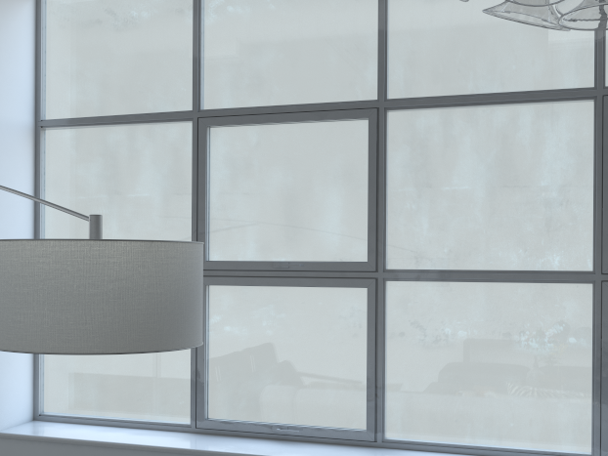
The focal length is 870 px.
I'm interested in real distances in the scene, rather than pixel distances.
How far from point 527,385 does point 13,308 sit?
66.4ft

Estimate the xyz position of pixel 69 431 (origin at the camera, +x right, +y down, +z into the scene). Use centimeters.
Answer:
(-115, 100, 414)

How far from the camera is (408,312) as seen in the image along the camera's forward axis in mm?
19075

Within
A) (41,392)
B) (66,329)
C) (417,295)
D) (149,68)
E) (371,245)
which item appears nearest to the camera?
(66,329)

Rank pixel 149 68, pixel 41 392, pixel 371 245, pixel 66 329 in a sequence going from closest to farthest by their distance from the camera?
pixel 66 329 → pixel 371 245 → pixel 41 392 → pixel 149 68

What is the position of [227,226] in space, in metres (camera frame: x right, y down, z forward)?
(-1.57, -0.04, 17.65)

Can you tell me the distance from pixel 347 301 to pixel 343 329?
748 mm

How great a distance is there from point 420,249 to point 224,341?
203 inches

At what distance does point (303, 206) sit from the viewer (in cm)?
1896

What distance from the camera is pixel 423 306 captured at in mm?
20065

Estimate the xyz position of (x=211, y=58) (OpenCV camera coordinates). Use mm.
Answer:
(-1972, -3616, 18500)

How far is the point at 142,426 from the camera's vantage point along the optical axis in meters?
4.23

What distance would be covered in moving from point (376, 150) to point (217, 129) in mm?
14221

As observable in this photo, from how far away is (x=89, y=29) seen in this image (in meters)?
16.7

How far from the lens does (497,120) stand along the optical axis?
20.4 metres

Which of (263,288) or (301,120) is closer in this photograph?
(301,120)

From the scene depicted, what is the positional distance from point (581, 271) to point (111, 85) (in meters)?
14.3

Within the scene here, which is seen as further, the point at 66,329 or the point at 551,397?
the point at 551,397

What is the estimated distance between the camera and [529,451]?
149 inches

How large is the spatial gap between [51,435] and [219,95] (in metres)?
14.8

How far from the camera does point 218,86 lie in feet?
60.1

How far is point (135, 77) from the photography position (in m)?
17.2

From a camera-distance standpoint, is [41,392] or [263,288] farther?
[263,288]
